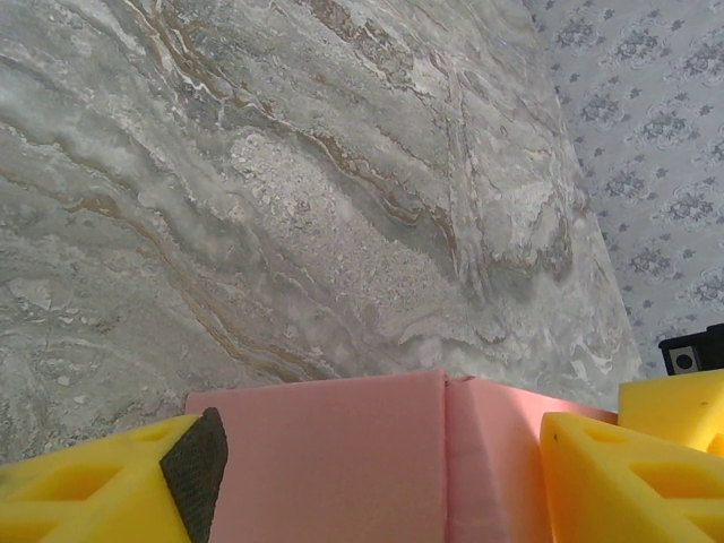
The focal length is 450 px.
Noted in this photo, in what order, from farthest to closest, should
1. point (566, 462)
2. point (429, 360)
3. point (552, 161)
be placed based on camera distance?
point (552, 161), point (429, 360), point (566, 462)

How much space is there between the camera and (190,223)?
16.3 centimetres

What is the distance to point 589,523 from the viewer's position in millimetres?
70

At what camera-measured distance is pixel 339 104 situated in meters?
0.245

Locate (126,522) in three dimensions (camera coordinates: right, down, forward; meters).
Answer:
(-0.034, 0.035, 0.061)

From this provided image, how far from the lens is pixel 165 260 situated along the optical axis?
0.153 meters

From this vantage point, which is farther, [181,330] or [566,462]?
[181,330]

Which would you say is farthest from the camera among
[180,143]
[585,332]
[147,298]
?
[585,332]

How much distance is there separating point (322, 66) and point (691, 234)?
1.823 ft

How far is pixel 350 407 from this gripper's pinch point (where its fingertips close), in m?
0.009

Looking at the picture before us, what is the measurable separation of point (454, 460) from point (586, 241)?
511 mm

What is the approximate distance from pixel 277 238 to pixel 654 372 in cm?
62.8

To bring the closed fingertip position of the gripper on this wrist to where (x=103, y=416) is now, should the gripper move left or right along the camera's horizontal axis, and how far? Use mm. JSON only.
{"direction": "left", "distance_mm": 78}

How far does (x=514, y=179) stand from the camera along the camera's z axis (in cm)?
40.6

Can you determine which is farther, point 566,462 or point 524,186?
point 524,186

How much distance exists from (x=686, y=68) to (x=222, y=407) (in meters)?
0.679

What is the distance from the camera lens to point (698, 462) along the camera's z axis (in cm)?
6.8

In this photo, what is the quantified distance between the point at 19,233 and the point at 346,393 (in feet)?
0.340

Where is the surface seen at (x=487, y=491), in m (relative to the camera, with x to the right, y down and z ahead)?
(0.021, 0.038, 0.077)

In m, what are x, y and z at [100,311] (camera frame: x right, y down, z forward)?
(-0.081, 0.012, 0.134)

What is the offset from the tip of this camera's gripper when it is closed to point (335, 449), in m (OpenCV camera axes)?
(-0.008, 0.004, 0.005)

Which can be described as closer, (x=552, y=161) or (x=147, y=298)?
(x=147, y=298)

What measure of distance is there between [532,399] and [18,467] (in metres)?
0.097

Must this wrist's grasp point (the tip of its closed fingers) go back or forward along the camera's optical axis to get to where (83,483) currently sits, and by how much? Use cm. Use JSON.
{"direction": "back", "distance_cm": 2.0}

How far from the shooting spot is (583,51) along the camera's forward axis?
0.618 meters

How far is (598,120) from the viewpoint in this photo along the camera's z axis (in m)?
0.616

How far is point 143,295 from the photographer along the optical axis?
0.144 metres
